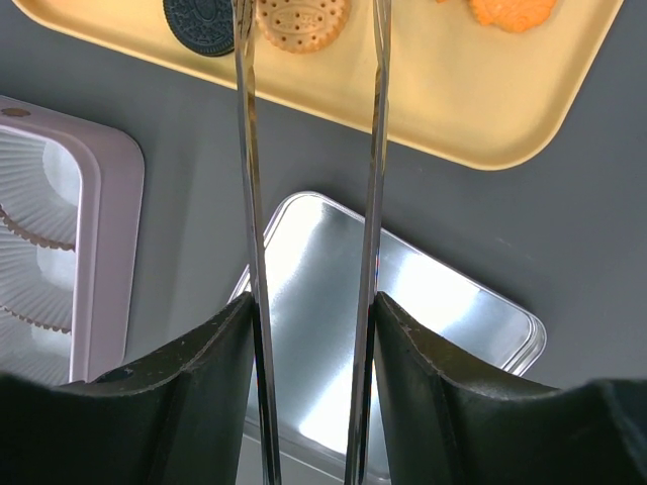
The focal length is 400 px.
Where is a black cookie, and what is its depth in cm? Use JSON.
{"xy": [200, 24], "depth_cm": 19.9}
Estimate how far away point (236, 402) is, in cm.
10.8
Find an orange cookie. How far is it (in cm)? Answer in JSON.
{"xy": [299, 25], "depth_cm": 19.7}
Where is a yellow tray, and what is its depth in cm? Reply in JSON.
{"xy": [481, 95], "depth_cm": 20.6}
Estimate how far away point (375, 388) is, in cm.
27.3
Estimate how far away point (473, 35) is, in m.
0.198
